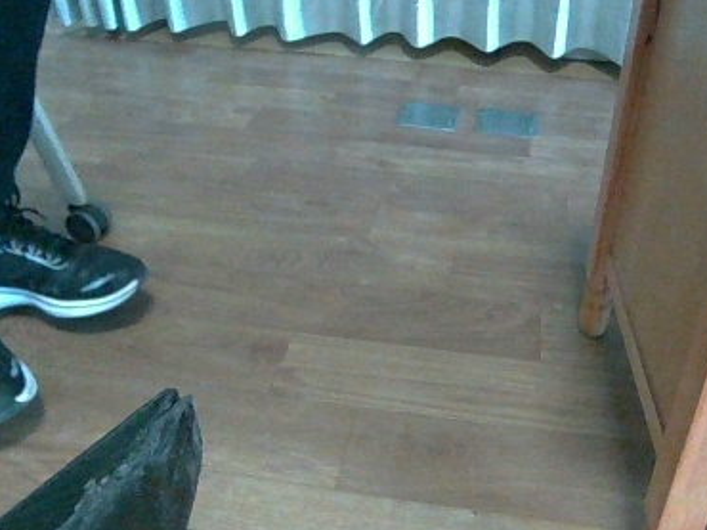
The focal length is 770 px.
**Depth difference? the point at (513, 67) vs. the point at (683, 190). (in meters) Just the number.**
1.23

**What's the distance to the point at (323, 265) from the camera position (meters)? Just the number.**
1.11

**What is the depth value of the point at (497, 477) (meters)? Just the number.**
0.77

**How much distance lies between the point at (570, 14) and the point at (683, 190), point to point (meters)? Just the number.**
1.29

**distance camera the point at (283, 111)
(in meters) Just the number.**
1.60

